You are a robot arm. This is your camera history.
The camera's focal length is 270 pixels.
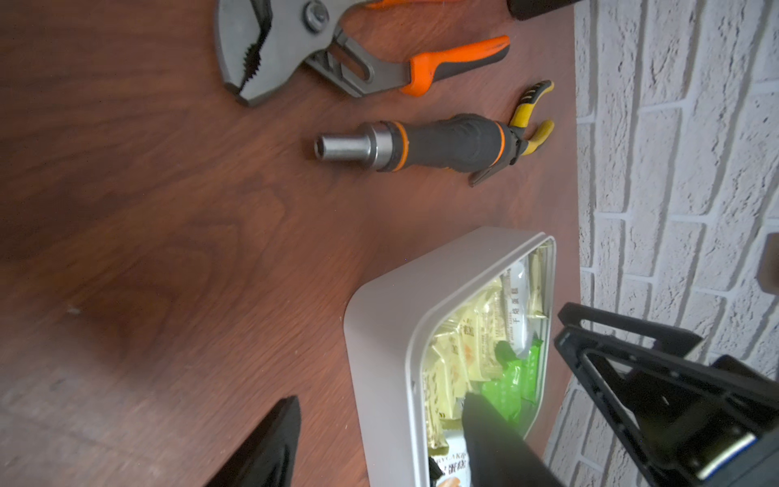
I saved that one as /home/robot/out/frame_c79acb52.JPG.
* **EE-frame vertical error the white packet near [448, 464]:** 4.5 in down
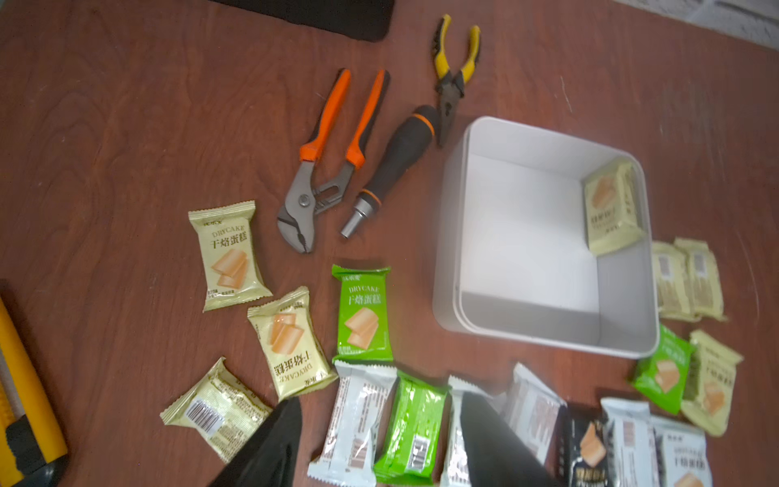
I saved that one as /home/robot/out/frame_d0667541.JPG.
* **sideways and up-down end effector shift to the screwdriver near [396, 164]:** 0.4 in right, 1.5 in up
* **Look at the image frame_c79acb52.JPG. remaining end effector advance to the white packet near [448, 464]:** 1.6 in
